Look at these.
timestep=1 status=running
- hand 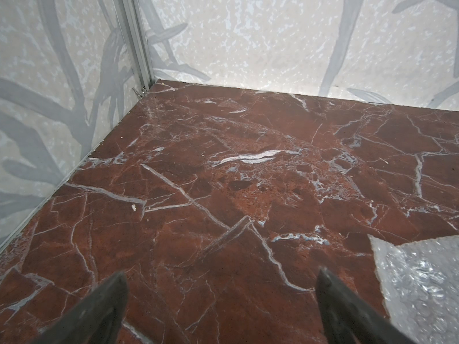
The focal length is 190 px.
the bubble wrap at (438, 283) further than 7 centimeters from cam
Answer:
yep
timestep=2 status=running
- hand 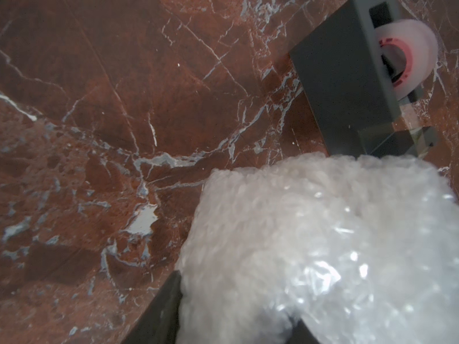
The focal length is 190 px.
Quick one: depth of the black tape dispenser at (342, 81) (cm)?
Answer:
14.7
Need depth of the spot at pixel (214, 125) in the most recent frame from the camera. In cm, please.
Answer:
14.1
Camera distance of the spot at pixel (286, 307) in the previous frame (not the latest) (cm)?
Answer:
15.6
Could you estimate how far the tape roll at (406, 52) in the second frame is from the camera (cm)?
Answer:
12.8
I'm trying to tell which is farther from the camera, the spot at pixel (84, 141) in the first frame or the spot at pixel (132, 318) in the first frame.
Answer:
spot at pixel (84, 141) in the first frame
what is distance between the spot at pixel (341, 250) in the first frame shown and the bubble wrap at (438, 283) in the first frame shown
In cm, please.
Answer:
7.7
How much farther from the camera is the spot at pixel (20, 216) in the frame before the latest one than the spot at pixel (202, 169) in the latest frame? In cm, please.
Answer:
9.6
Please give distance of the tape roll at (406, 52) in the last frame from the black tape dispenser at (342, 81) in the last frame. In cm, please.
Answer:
3.5
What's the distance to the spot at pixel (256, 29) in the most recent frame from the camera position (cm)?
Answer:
15.7
